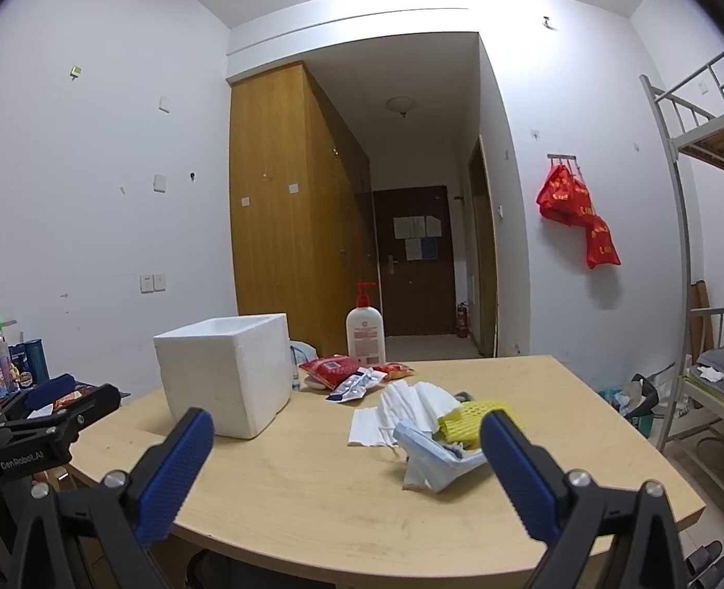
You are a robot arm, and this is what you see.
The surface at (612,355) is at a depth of 1.50 m.
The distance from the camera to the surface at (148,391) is 1.22 m.
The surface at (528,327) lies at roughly 1.65 m from the camera.
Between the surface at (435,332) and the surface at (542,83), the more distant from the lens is the surface at (435,332).
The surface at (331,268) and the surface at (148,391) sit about 1.51 m from each other.
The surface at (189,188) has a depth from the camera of 1.60 m.
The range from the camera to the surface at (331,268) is 2.34 m.
